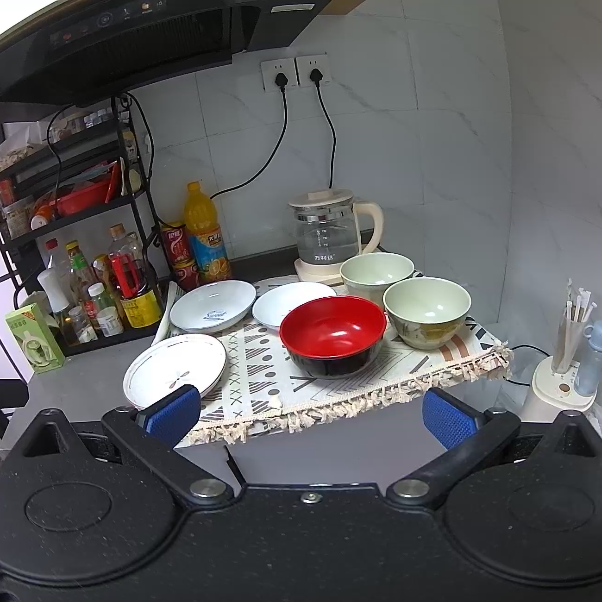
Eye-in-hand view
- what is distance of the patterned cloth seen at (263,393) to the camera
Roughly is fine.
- About 52cm.
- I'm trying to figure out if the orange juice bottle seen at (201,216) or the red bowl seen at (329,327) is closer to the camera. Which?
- Looks like the red bowl.
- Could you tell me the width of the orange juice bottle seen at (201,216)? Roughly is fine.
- Roughly 7cm.
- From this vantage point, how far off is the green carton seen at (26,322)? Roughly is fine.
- Approximately 57cm.
